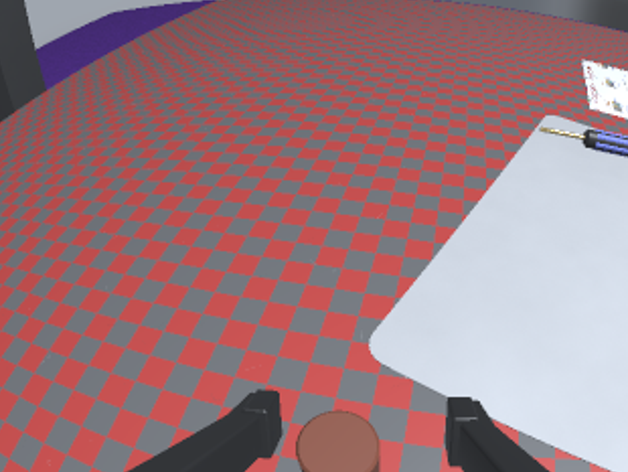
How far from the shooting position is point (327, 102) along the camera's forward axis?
1.391 feet

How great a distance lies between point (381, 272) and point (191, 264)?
110mm

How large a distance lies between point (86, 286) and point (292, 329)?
0.439 ft

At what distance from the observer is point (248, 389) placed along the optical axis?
19.2 cm

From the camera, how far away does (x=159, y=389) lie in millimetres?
195

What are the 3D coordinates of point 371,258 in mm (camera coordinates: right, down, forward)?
(32, 12, 251)

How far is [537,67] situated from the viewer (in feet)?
1.648

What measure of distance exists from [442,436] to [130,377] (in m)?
0.145

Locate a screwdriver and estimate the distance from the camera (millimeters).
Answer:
(616, 144), 317 millimeters

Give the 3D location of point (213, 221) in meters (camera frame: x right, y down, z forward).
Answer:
(-0.065, -0.009, 0.289)

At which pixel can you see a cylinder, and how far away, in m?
(341,466), 0.114 m

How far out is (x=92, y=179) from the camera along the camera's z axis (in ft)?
1.151

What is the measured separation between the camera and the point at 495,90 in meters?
0.438

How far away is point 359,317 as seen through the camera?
0.719 ft

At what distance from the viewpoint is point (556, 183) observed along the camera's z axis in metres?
0.296
